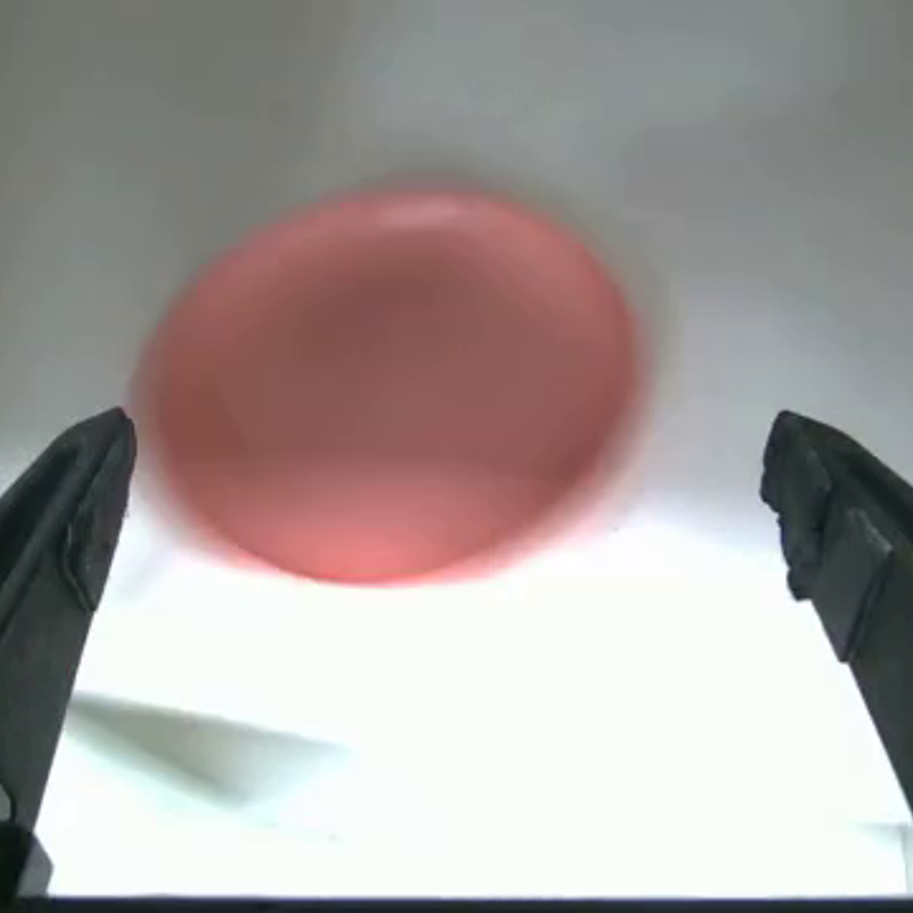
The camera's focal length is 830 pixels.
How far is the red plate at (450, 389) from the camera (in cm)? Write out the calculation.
Real size ≈ 17.7 cm
Opposite edges: (135, 389), (640, 389)
Size in pixels = 640 - 135 = 505 px
Distance = focal length · real size / size in pixels = 830 · 17.7 / 505 = 29.1 cm
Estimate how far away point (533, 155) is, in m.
0.33
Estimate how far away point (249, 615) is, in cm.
25.5
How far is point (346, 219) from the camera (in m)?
0.31
